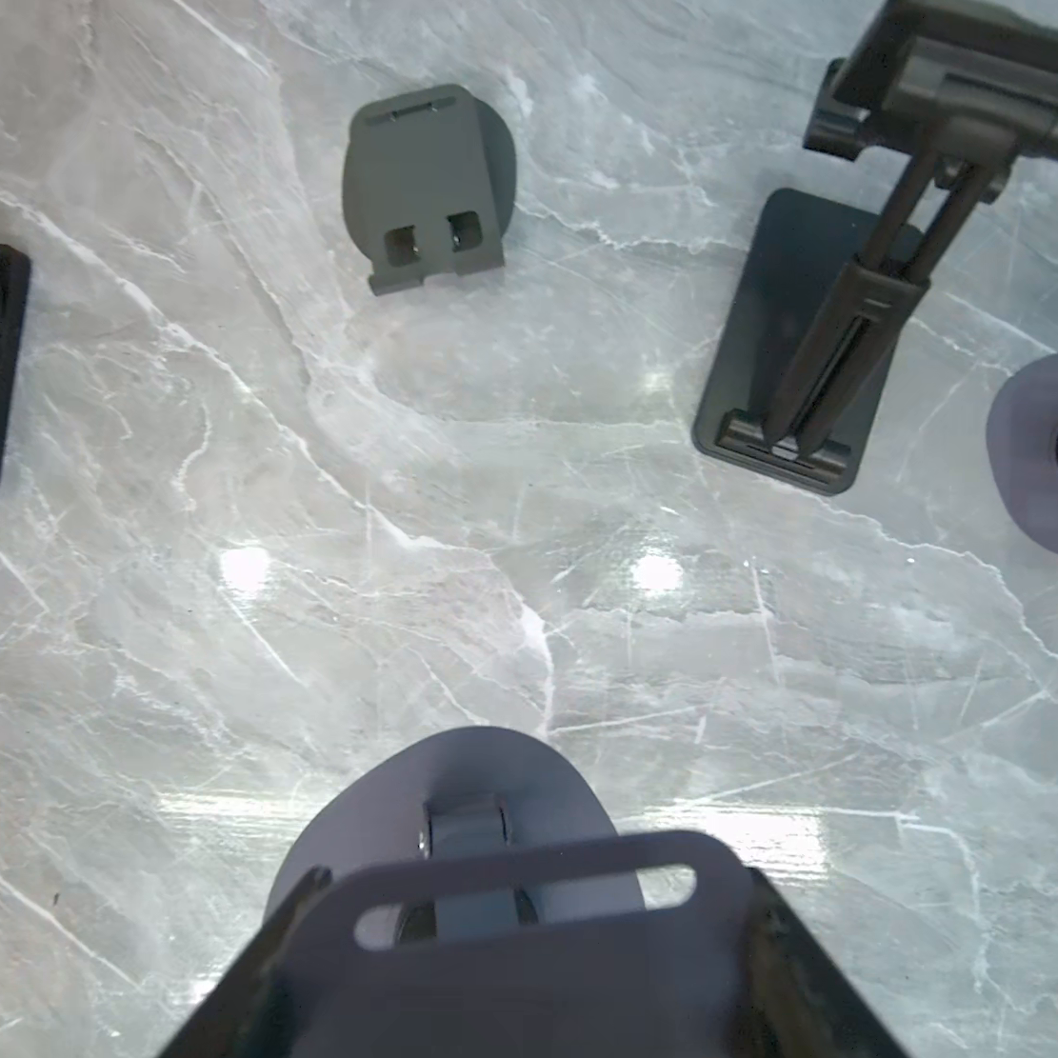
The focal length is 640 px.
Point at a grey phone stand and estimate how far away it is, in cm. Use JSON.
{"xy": [429, 159], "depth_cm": 28.7}
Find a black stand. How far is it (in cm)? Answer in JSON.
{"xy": [968, 88], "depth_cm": 15.7}
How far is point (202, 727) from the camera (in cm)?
29.6
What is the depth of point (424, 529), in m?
0.295
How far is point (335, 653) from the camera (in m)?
0.294
